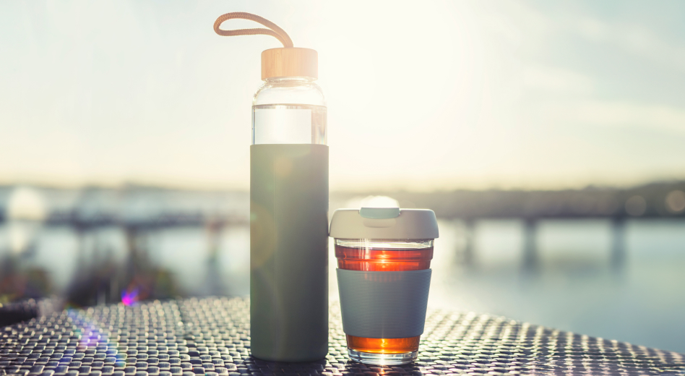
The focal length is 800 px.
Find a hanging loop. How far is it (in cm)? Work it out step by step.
Pixel: (252, 32)
Endpoints: (216, 20), (290, 37)
Apparent size = sqrt((290 - 216)^2 + (37 - 20)^2) = 76 px
Real size: about 6.6 cm
Depth = focal length * real size / apparent size = 800 * 6.6 / 76 = 69.5 cm
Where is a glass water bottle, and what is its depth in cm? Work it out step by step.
Pixel: (289, 210)
Endpoints: (289, 48), (289, 360)
Apparent size = 360 - 48 = 312 px
Real size: about 26.7 cm
Depth = focal length * real size / apparent size = 800 * 26.7 / 312 = 68.5 cm
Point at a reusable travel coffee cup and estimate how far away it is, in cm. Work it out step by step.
Pixel: (383, 280)
Endpoints: (383, 364), (384, 207)
Apparent size = sqrt((384 - 383)^2 + (364 - 207)^2) = 157 px
Real size: about 12.7 cm
Depth = focal length * real size / apparent size = 800 * 12.7 / 157 = 64.7 cm
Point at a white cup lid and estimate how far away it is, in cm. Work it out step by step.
Pixel: (384, 223)
Endpoints: (332, 223), (437, 223)
Apparent size = 437 - 332 = 105 px
Real size: about 8.6 cm
Depth = focal length * real size / apparent size = 800 * 8.6 / 105 = 65.5 cm
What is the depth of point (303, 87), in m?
0.706
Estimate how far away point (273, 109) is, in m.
0.706
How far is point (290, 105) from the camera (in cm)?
70.3
